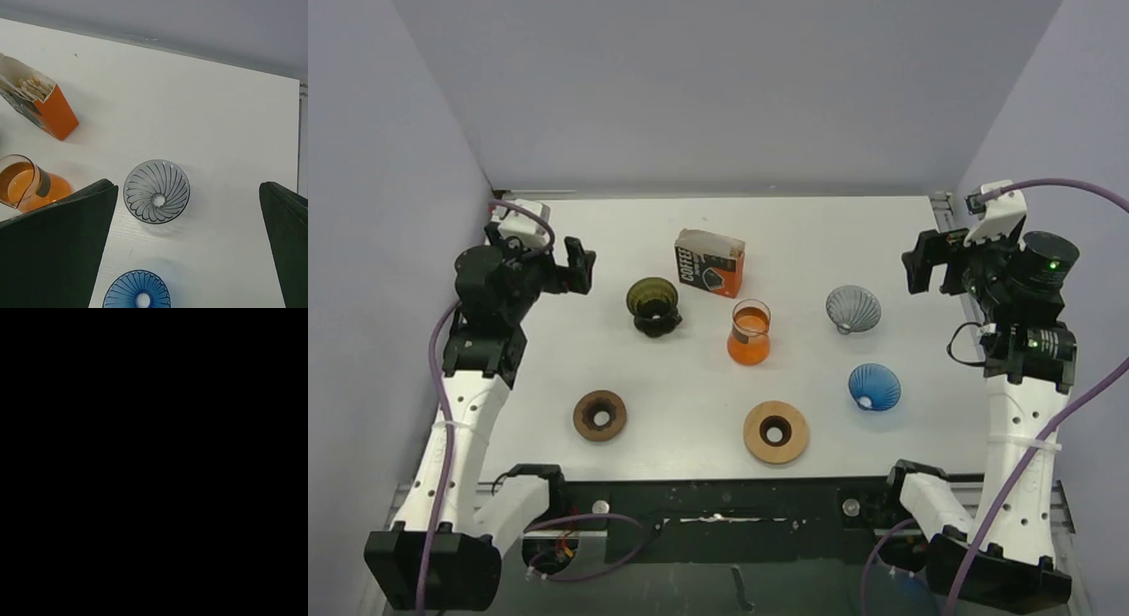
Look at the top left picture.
(1) How wide is the grey dripper at [156, 191] where the fingers would close on it?
Options: 32.8 cm | 18.8 cm | 10.8 cm
Solution: 10.8 cm
(2) Which of the grey dripper at [156, 191] and the blue dripper at [137, 290] is the camera farther from?
Options: the blue dripper | the grey dripper
Solution: the grey dripper
